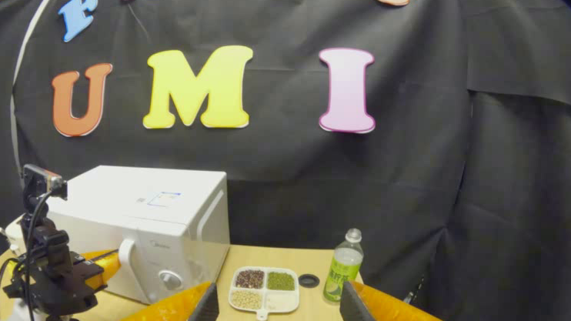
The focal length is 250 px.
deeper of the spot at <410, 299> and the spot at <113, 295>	the spot at <410, 299>
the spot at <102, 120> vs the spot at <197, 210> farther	the spot at <102, 120>
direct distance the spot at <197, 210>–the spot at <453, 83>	0.848m
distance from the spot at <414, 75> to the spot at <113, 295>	1.074m
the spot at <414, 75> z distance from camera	0.653m
